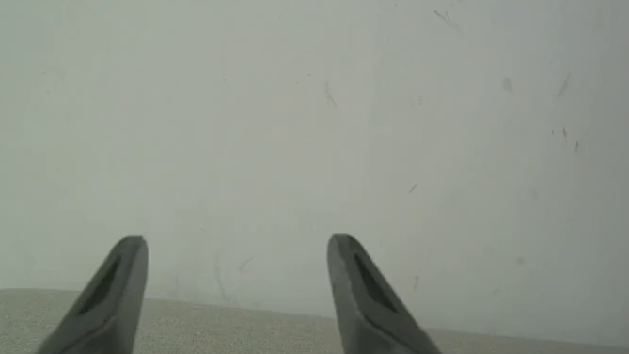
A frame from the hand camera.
Q1. As seen in the photo, which lies farther from the camera: the spot at pixel x=134, y=277 or the spot at pixel x=479, y=95?
A1. spot at pixel x=479, y=95

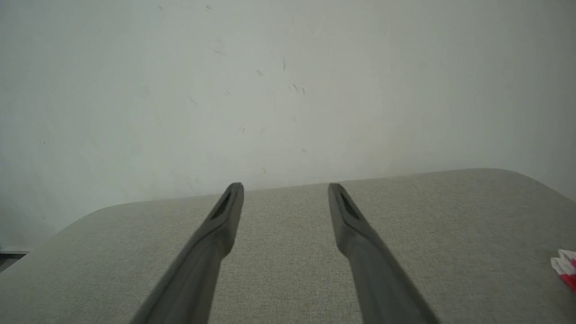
Q2. As seen in the photo, which lies farther from the camera: the spot at pixel x=534, y=210 or the spot at pixel x=207, y=75?
A2. spot at pixel x=207, y=75

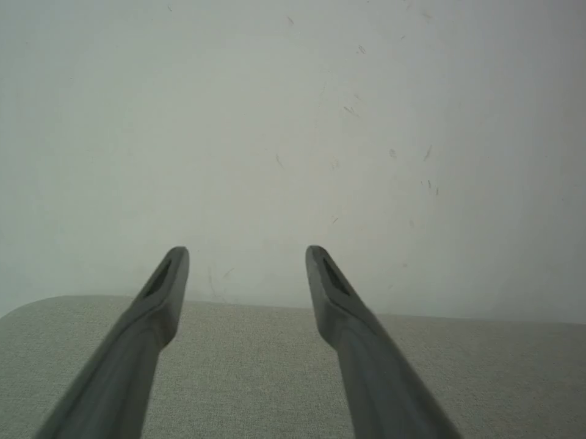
Q3. As seen in the photo, which lies farther from the camera: the pale wall at x=236, y=121 or the spot at pixel x=196, y=335?
A3. pale wall at x=236, y=121

